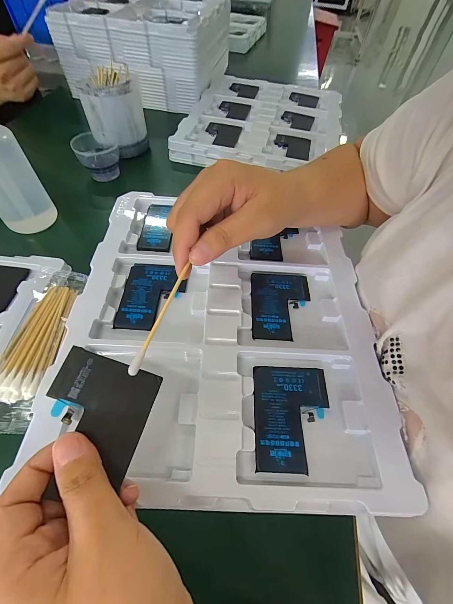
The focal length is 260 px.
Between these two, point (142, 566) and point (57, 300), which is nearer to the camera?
point (142, 566)

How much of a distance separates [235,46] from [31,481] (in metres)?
1.056

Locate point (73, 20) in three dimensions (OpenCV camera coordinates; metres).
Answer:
(-0.267, -0.492, 0.456)

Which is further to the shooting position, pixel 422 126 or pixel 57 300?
pixel 57 300

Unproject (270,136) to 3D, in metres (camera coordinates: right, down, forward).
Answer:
(0.076, -0.284, 0.451)

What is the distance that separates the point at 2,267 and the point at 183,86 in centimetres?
46.6

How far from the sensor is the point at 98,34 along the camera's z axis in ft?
1.535

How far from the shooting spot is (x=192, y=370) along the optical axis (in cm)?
22.8

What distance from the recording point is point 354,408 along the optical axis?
21.0cm

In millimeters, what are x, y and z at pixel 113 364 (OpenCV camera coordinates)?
(-73, 40, 170)

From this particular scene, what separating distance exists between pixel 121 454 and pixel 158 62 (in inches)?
24.71

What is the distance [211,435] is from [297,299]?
151 mm

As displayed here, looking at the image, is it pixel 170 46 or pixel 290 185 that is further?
pixel 170 46

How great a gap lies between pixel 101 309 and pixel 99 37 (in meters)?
0.547

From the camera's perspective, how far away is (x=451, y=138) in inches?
7.39

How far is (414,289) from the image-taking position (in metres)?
0.203

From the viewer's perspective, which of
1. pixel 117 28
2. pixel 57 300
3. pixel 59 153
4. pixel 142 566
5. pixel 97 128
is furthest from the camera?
pixel 59 153

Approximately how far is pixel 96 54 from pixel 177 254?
0.575m

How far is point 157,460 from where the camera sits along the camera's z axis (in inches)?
7.56

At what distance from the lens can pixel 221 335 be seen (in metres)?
0.236

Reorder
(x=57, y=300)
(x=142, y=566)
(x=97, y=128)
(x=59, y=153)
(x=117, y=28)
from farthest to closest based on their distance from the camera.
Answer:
1. (x=59, y=153)
2. (x=117, y=28)
3. (x=97, y=128)
4. (x=57, y=300)
5. (x=142, y=566)

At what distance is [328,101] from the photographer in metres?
0.543

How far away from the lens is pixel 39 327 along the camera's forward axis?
254 millimetres
